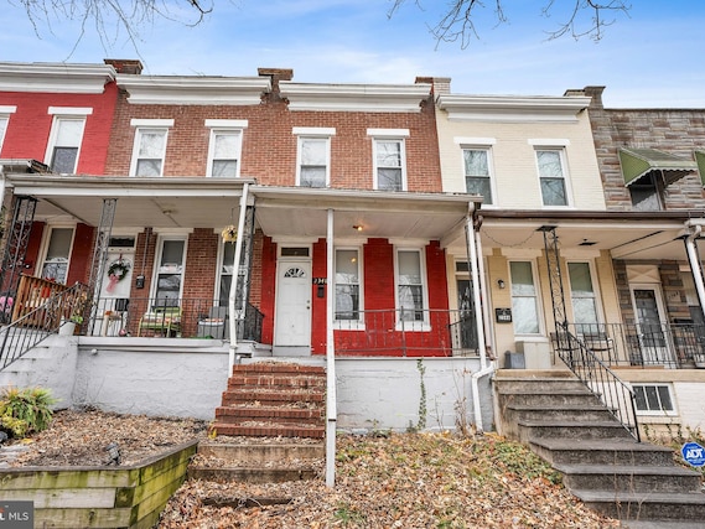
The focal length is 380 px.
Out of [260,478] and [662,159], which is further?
[662,159]

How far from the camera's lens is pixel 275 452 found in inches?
174

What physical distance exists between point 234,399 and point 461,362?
12.6 ft

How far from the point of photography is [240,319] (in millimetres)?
6662

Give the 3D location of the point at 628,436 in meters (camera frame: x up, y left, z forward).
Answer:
(-2.41, -3.86, 5.40)

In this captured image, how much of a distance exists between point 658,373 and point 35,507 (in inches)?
368

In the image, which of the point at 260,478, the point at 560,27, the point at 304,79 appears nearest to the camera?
the point at 560,27

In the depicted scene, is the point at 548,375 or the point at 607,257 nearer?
the point at 548,375

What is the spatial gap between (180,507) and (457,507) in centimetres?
274

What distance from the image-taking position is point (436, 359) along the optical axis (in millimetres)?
6686

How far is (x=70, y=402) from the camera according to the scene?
622 centimetres

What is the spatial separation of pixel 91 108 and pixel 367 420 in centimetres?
1026

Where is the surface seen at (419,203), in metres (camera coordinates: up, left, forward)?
(1.20, -1.31, 7.52)

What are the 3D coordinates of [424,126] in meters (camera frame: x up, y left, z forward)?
(3.69, -1.92, 10.24)

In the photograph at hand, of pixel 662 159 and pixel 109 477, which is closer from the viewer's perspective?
pixel 109 477

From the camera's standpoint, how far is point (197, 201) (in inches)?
300

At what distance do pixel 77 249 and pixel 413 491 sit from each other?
9104 millimetres

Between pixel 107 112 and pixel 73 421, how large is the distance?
7.87 metres

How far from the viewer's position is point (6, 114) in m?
9.60

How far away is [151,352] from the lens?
6481mm

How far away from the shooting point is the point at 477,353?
7.14 meters

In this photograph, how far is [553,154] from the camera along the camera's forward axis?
10.3 metres

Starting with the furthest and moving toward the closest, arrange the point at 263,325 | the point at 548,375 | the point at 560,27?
the point at 263,325 > the point at 548,375 > the point at 560,27
